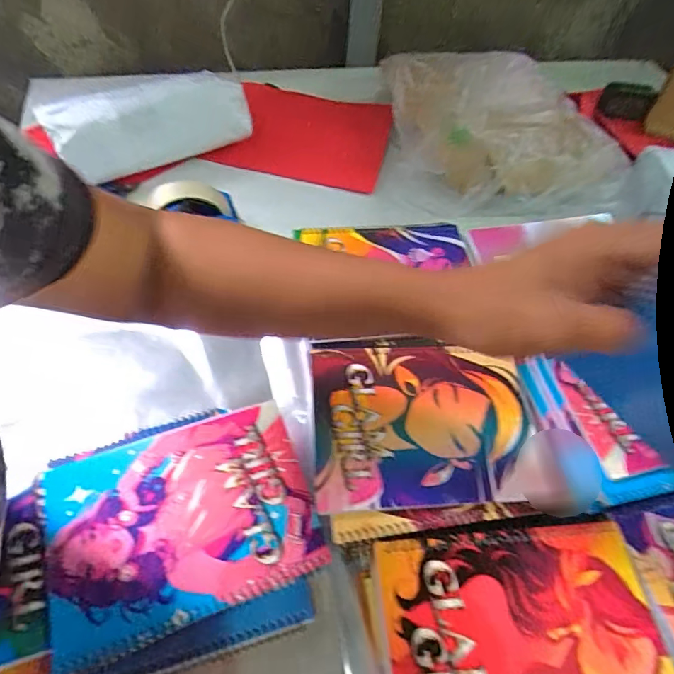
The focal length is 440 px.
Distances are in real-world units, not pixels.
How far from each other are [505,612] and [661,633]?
0.112m

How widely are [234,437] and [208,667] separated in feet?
0.556

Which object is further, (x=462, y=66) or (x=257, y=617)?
(x=462, y=66)

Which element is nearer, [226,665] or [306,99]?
[226,665]

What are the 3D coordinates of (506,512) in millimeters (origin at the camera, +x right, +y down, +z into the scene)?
(137, 142, 353)

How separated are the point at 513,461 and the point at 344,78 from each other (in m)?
0.746

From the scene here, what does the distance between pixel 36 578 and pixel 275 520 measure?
0.583 feet

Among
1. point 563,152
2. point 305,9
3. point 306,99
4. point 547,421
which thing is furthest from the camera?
point 305,9

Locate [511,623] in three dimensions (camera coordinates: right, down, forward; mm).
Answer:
(124, 203, 309)

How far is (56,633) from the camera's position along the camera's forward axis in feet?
0.994

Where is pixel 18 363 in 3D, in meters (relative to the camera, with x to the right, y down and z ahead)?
(-0.328, 0.027, 0.449)

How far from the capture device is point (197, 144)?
24.87 inches

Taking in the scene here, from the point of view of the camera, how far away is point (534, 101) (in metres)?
0.678

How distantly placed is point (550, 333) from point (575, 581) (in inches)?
9.28

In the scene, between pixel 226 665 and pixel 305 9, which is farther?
pixel 305 9

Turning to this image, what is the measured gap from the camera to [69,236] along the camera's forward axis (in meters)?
0.214

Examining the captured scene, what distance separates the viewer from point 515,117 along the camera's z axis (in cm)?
63.4

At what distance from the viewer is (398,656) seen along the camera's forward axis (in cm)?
29.4

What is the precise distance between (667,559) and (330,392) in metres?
0.296

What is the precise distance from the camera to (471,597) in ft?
1.030

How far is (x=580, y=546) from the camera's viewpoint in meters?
0.338

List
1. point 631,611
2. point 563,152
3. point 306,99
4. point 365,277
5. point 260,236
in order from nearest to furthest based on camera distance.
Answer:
point 365,277, point 260,236, point 631,611, point 563,152, point 306,99

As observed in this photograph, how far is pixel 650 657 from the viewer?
11.95 inches
